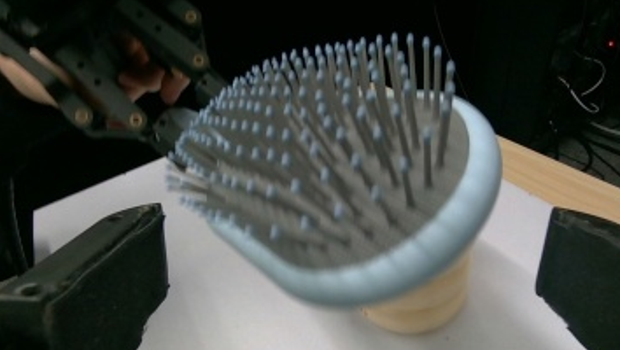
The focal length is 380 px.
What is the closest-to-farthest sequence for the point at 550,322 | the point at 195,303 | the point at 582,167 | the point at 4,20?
the point at 4,20 → the point at 550,322 → the point at 195,303 → the point at 582,167

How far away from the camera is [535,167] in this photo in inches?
18.60

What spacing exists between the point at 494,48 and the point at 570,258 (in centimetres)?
149.1

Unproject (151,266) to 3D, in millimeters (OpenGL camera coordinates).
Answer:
(-33, -19, -79)

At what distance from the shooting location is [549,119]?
1433 mm

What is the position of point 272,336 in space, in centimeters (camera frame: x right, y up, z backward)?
(-3.2, -14.0, -32.5)

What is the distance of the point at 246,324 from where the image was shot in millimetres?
338

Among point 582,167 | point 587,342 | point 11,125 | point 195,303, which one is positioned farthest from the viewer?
point 582,167

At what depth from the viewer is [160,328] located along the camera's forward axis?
34.9 centimetres

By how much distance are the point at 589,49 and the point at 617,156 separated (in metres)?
0.41

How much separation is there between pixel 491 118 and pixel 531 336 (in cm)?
135.3

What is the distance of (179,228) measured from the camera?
1.506 ft

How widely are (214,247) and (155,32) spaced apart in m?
0.28

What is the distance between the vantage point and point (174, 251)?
1.404 ft

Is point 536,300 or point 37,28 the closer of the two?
point 37,28

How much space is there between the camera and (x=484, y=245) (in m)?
0.36

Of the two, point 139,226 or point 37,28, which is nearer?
point 139,226

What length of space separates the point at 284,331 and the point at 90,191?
1.279 feet

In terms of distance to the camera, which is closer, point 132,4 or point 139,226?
point 139,226

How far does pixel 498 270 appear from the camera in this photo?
34.0 cm

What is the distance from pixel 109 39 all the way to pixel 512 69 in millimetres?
1447

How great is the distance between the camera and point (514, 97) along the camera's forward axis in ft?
4.55

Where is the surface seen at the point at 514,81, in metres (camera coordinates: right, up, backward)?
(0.733, 0.336, -1.366)
